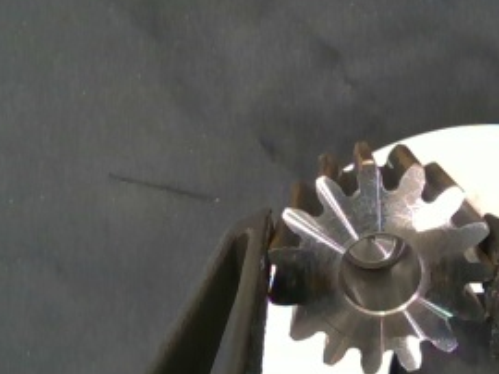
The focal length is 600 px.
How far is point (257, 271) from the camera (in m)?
0.101
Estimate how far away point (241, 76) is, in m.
0.159
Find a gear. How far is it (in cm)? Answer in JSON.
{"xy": [381, 256], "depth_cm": 11.1}
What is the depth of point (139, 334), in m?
0.173
